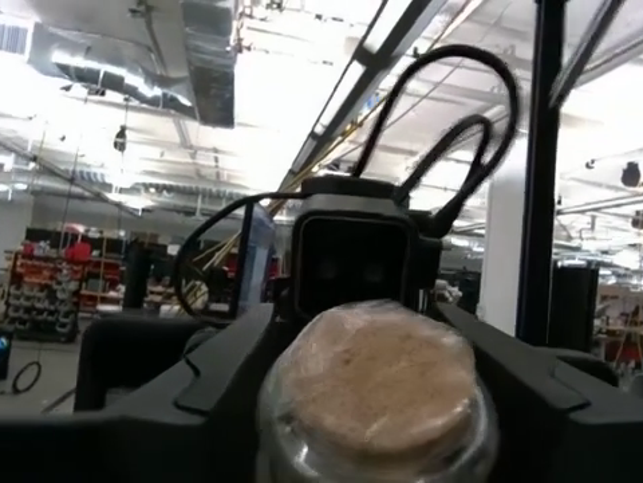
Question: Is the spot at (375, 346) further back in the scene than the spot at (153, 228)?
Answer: No

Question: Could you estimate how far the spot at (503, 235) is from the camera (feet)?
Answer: 12.8

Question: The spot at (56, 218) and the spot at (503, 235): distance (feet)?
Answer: 15.5

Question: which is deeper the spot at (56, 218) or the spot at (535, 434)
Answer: spot at (56, 218)

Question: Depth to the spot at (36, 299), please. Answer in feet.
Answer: 15.6

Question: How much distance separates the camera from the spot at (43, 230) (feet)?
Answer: 15.8

